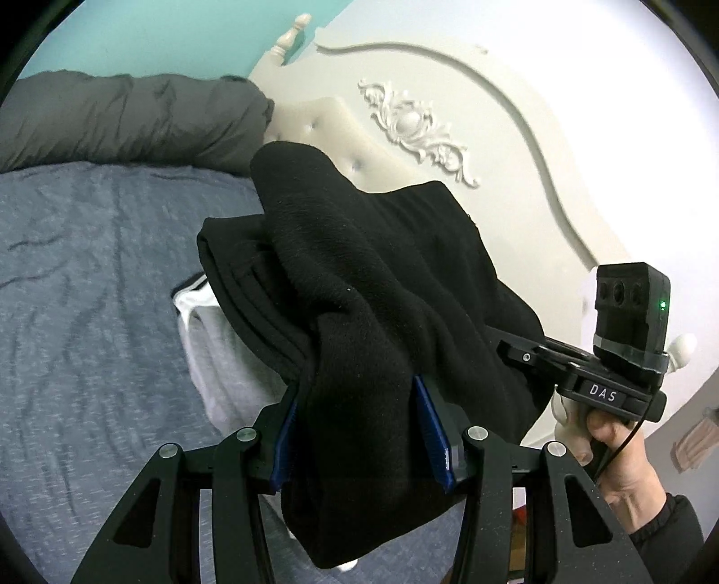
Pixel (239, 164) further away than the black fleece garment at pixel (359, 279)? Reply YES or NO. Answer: YES
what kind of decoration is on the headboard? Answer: carved scrollwork, raised and white
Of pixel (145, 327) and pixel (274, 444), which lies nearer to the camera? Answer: pixel (274, 444)
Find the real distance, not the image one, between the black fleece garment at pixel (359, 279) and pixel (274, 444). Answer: 0.068 m
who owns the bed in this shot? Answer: Can't tell who owns it from the photo.
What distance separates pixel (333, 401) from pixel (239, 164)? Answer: 0.770 m
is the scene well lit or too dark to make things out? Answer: well lit
